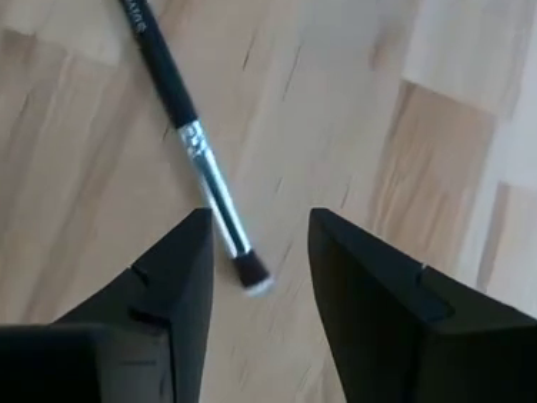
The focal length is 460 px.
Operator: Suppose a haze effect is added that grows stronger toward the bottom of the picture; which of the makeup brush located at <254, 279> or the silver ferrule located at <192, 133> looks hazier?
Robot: The makeup brush.
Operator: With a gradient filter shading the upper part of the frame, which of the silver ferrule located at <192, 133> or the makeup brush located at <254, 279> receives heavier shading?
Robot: The silver ferrule.
